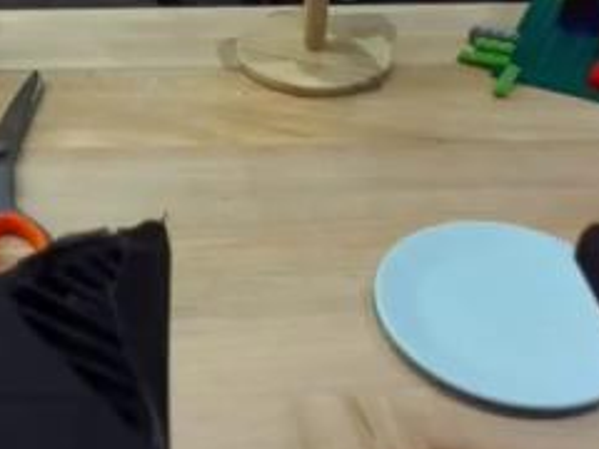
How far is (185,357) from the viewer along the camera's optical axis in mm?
390

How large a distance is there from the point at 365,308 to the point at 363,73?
199 millimetres

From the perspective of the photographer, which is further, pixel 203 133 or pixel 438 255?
pixel 203 133

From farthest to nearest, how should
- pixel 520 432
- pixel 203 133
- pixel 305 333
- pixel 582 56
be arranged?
1. pixel 582 56
2. pixel 203 133
3. pixel 305 333
4. pixel 520 432

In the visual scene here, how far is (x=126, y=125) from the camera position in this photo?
52.4 centimetres

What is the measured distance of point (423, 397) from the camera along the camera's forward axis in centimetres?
38.6

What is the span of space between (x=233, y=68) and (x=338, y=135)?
9.6cm

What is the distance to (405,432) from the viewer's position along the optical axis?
0.372 metres

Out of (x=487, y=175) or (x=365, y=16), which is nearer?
(x=487, y=175)

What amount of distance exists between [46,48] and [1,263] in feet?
0.715

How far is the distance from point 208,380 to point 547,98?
1.018 ft

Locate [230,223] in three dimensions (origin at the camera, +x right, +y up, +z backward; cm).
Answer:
(-3.5, 0.1, -46.2)

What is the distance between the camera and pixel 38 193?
470 mm

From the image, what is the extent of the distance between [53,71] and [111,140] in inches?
3.54

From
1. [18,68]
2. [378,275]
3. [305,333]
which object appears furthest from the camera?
[18,68]

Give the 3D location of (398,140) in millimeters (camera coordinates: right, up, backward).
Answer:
(55, 48, -533)

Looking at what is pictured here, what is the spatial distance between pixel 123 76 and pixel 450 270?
0.247m

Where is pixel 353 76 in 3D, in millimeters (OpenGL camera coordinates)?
(32, 92, -570)

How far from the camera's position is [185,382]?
0.380 metres

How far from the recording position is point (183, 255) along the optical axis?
440mm

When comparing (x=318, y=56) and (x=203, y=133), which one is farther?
(x=318, y=56)

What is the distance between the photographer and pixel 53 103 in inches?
21.17

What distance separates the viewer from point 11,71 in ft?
1.846
